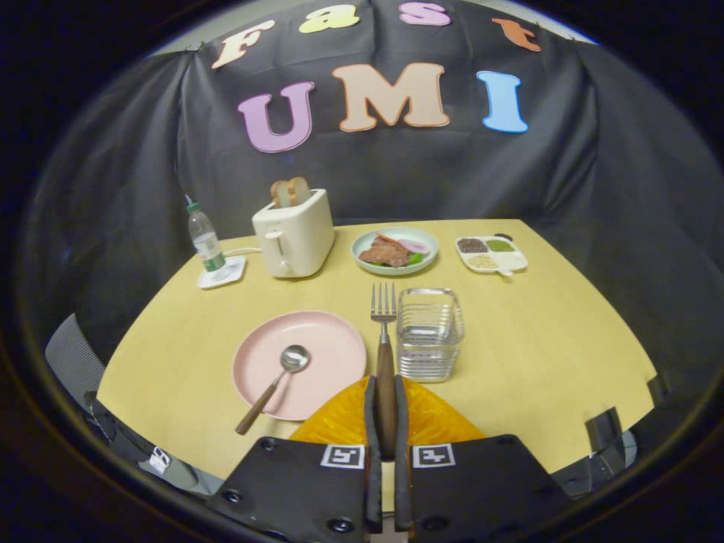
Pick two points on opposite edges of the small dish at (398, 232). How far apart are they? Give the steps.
Real size: about 20.5 cm
Edges: (351, 251), (437, 251)
Size in pixels = 437 - 351 = 86 px
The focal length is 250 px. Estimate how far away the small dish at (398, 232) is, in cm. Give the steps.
Distance from the camera = focal length * real size / size in pixels = 250 * 20.5 / 86 = 59.6 cm
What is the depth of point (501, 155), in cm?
64.4
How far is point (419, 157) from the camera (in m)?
0.686
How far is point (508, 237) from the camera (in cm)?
64.7
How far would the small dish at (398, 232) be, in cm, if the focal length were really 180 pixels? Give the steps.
Distance from the camera = focal length * real size / size in pixels = 180 * 20.5 / 86 = 42.9 cm
